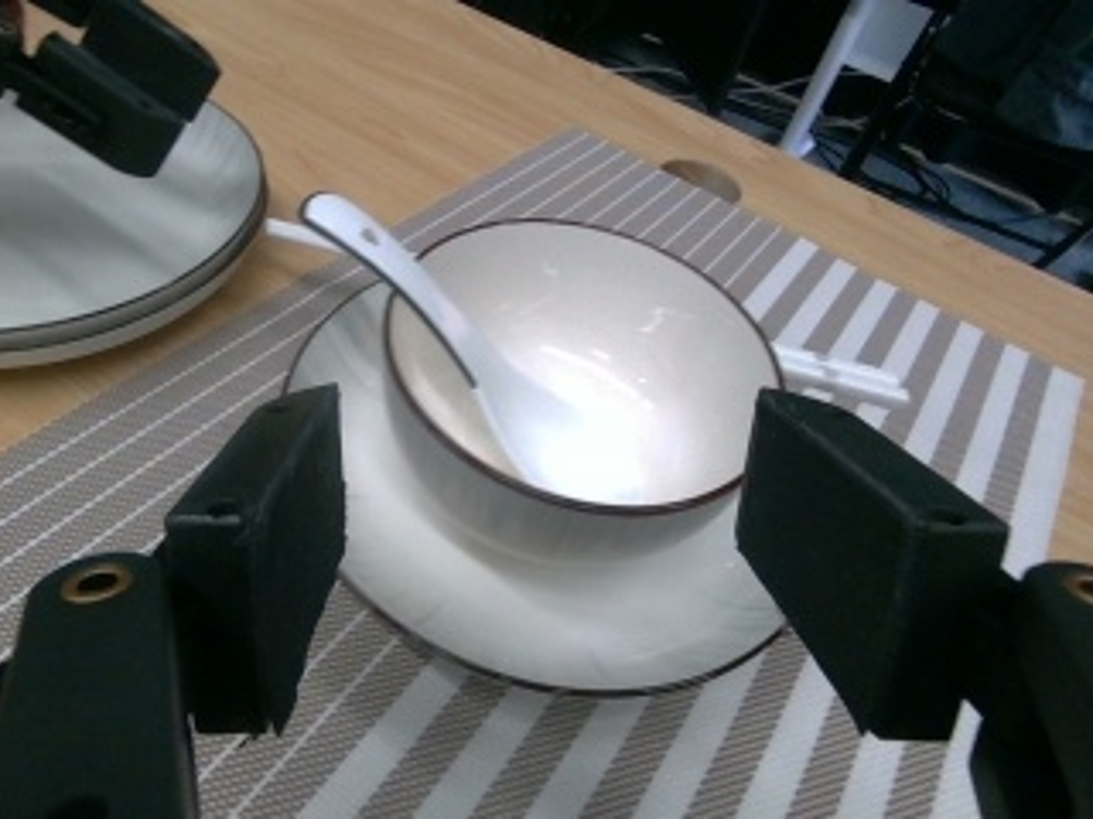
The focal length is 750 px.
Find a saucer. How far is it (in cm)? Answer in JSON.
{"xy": [630, 622], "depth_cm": 22.5}
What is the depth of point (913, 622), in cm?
7.0
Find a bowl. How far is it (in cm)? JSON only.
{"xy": [596, 308], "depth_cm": 25.5}
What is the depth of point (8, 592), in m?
0.211
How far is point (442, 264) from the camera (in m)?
0.229
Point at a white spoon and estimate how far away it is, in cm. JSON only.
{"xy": [568, 448], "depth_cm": 23.4}
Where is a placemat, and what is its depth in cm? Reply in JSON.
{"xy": [425, 742], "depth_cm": 20.1}
